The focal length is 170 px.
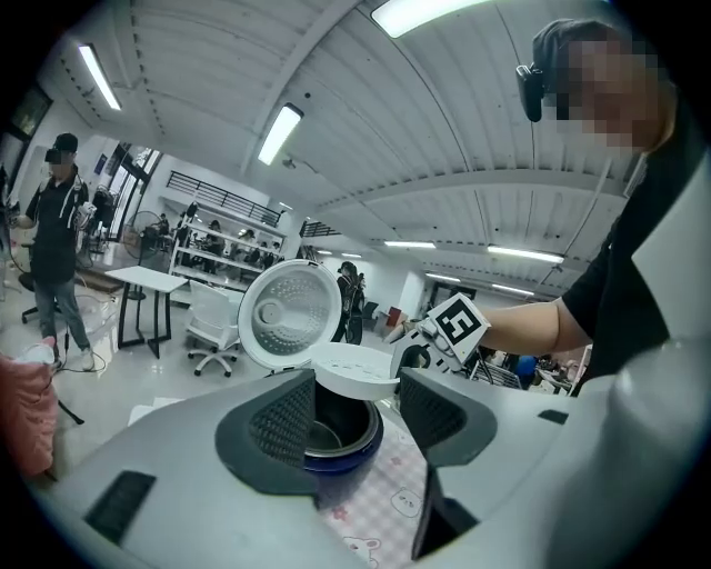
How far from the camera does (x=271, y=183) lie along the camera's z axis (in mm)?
3164

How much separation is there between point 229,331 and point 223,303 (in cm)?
26.4

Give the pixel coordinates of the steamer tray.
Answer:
(356, 370)

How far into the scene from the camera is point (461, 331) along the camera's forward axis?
21.7cm

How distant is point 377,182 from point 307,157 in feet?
3.823

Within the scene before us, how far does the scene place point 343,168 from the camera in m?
2.268

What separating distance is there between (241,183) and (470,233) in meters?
4.800

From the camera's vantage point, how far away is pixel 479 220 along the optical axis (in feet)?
7.710

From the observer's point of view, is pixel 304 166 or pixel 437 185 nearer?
pixel 437 185

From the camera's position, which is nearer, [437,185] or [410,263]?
[437,185]

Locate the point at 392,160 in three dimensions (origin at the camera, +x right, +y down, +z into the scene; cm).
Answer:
(50.2, -163.8, 183.4)

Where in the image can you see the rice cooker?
(346, 458)

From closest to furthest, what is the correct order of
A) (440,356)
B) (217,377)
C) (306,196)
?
(440,356) → (217,377) → (306,196)

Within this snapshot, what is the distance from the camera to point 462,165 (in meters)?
1.472

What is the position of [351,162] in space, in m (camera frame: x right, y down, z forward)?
(-0.029, -1.804, 2.100)

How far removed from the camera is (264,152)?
1.634 meters

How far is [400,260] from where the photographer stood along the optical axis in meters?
5.209

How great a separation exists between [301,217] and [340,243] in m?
1.809

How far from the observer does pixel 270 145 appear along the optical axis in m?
1.478
